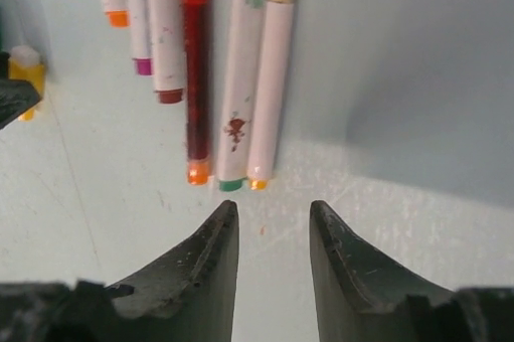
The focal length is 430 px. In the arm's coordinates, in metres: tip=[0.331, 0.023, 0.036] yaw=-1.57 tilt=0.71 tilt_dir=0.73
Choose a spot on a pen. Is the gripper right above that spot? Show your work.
Pen: pixel (279, 5)
Where the gripper would land: (307, 180)
Gap right in the image ≈ -0.006 m
Gap up in the image ≈ 0.065 m
Image right, in the arm's axes = (cos(yaw), sin(yaw)) = (cos(-1.57), sin(-1.57)) = (0.001, -1.000)
Image up, in the arm's axes = (-sin(yaw), cos(yaw)) = (1.000, 0.001)
Move = gap right × image right + gap up × image up = -0.006 × (0.001, -1.000) + 0.065 × (1.000, 0.001) = (0.065, 0.006) m
Goal = tip + move = (0.331, 0.023) + (0.065, 0.006) = (0.396, 0.029) m
Distance to move = √(0.065² + 0.006²) = 0.065 m
Lined up (within 0.02 m)? 0.065 ≥ 0.02, so no
